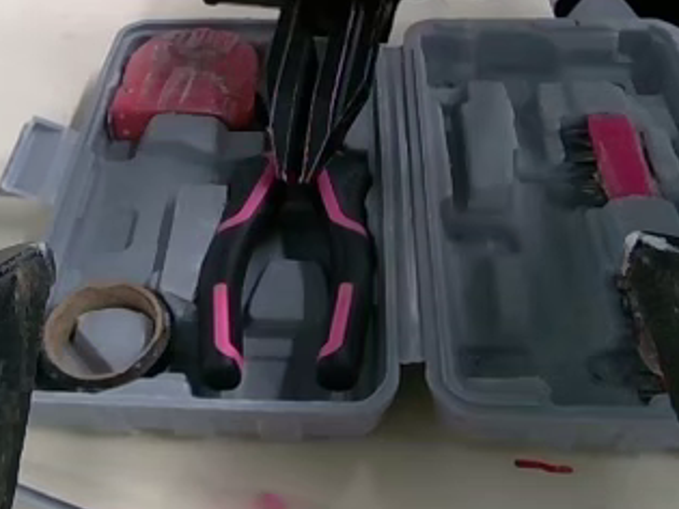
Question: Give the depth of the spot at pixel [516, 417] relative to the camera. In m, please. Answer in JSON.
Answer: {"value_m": 0.240}

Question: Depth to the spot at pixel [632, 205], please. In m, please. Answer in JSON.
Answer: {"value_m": 0.295}

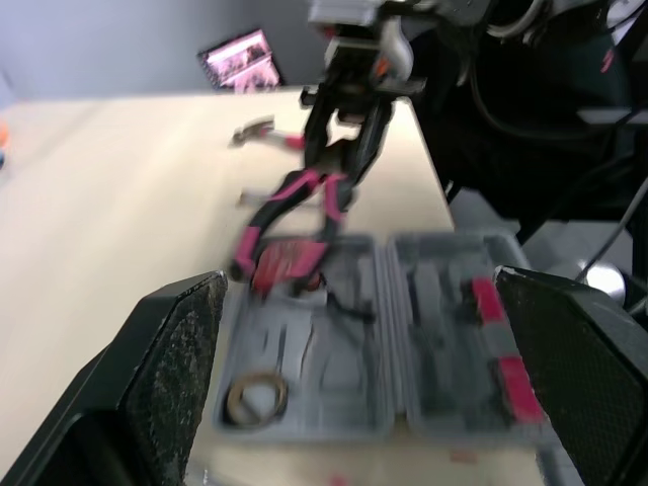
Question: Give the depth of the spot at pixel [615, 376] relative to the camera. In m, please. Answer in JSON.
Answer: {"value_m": 0.062}

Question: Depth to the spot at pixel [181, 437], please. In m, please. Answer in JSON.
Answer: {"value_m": 0.071}

